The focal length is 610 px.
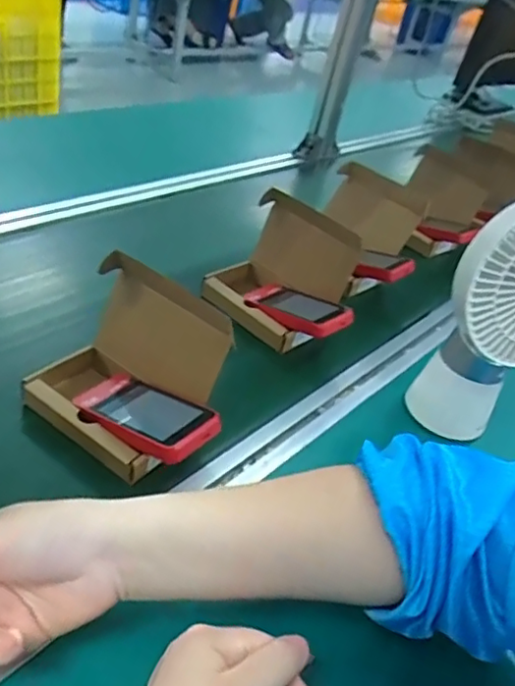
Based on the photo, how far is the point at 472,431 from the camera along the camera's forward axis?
597 millimetres

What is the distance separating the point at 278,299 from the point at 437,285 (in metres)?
0.22

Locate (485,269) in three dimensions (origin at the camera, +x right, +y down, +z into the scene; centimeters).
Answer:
(17.5, -5.7, 47.3)

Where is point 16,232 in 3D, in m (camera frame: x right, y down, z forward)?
(-0.297, -0.137, 0.748)

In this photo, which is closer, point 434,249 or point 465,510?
point 465,510

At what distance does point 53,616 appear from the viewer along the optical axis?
1.104ft

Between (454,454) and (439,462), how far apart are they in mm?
18

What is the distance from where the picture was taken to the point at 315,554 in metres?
0.36

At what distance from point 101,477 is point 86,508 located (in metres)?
0.15

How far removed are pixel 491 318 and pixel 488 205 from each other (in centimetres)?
66.4

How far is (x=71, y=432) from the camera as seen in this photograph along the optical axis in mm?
502

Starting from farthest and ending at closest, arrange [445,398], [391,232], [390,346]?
[391,232], [390,346], [445,398]

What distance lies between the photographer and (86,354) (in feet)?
1.86

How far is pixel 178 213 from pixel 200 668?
2.260 feet

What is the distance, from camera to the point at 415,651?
1.346 feet

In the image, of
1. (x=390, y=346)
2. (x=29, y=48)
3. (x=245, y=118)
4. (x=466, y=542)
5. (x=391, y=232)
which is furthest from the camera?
(x=29, y=48)

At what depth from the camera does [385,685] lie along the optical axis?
40.3 cm

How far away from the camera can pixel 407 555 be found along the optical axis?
352 mm

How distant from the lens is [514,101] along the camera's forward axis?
2578 mm

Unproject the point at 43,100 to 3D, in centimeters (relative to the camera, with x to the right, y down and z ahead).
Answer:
(-86.7, -98.4, 248.0)

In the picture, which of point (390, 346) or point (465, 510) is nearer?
point (465, 510)

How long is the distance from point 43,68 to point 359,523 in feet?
8.73

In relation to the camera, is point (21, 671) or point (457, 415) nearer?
point (21, 671)
